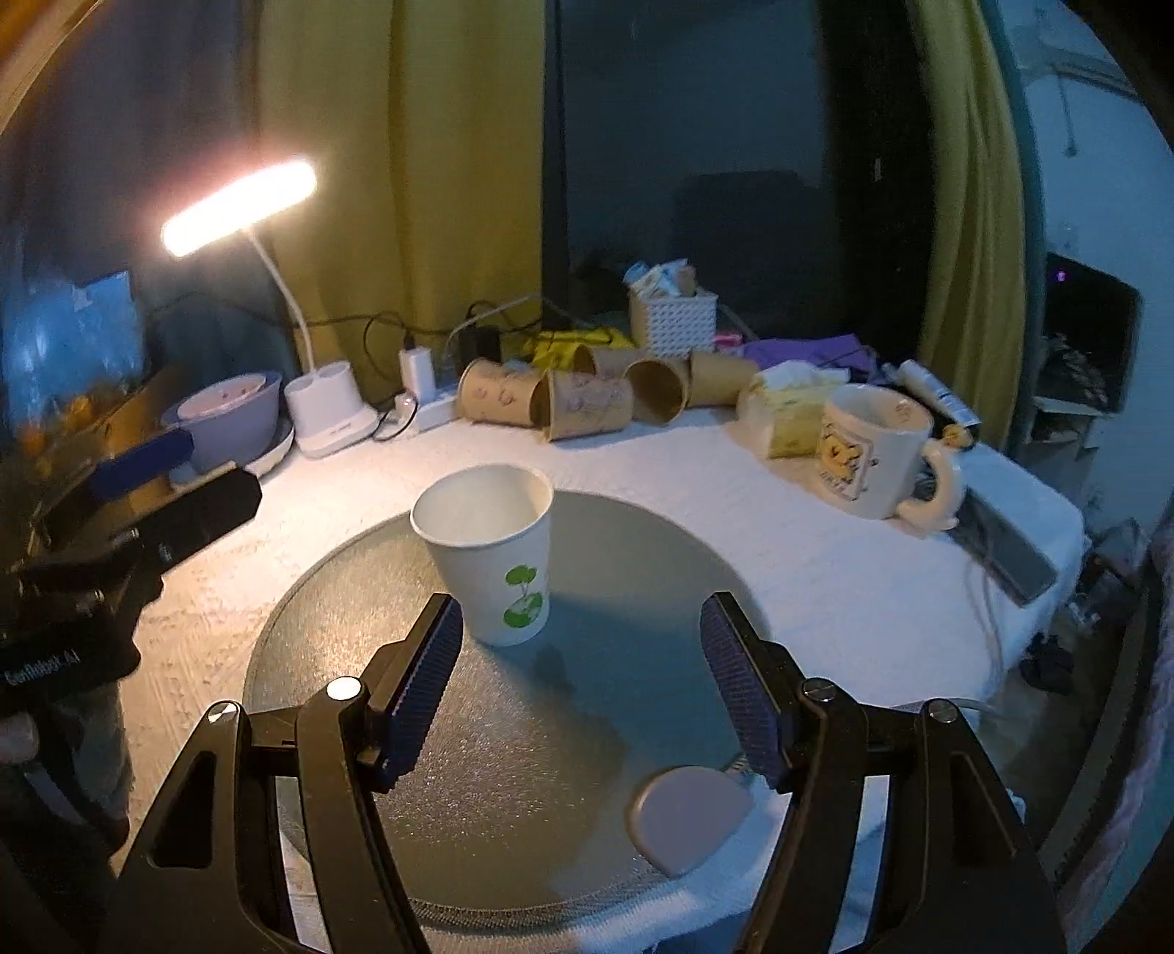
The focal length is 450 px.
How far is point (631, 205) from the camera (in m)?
0.663
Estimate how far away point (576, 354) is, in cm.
53.3
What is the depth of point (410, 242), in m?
0.453
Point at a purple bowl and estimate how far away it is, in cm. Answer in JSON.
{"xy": [238, 432], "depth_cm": 37.8}
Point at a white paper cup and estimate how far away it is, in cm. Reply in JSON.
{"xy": [483, 521], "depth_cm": 25.2}
